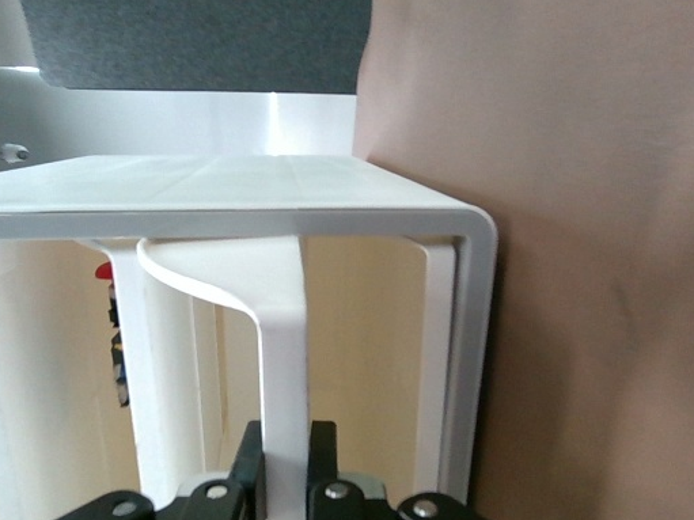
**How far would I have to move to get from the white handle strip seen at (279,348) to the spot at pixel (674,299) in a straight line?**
9.9 centimeters

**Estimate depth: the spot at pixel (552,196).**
19.2 centimeters

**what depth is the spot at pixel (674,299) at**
13.3 centimeters

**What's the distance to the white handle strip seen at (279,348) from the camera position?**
13.4 centimeters

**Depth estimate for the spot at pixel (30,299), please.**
24.4 centimeters

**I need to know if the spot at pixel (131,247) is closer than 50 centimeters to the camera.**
yes

